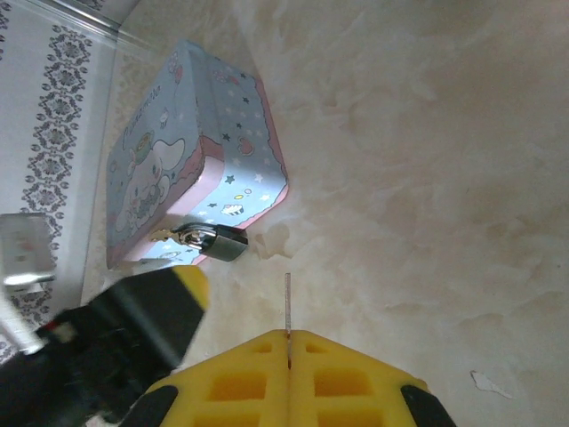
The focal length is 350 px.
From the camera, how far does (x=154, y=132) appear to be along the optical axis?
273 millimetres

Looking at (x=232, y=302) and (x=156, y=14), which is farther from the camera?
(x=156, y=14)

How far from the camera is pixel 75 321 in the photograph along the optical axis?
0.622ft

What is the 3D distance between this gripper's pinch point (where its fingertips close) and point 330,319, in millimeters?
132

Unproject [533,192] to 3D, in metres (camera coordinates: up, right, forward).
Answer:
(0.011, 0.107, 0.149)

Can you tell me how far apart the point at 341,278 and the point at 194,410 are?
0.167m

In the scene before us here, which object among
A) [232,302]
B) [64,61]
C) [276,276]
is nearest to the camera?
[276,276]

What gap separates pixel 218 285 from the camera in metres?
0.314

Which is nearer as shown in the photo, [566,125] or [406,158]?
[566,125]

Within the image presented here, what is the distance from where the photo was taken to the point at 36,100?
25.41 inches

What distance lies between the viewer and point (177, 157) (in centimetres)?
23.7

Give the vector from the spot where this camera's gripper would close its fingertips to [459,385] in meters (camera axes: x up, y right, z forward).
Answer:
(-0.042, 0.080, 0.067)

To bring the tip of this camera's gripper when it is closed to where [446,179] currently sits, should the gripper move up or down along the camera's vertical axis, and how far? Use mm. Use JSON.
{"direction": "up", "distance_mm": 55}

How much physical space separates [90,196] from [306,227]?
619mm

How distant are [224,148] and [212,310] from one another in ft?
0.520

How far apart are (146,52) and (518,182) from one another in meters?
0.572

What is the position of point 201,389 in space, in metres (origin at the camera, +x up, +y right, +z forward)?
(-0.032, -0.015, 0.064)

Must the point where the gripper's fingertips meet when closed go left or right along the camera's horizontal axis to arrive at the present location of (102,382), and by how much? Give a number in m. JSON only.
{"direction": "left", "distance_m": 0.096}

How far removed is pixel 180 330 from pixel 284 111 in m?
0.179

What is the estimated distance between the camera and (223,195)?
23.8cm

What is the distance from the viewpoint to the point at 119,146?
334 mm

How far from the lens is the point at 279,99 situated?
0.937 feet

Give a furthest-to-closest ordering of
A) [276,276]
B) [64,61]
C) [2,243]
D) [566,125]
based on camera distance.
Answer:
[64,61] > [276,276] > [2,243] > [566,125]

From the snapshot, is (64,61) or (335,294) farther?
(64,61)

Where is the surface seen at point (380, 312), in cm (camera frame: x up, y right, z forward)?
(-5.3, 5.4, 19.4)

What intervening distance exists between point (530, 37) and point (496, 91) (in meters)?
0.025

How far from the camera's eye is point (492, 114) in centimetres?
16.5
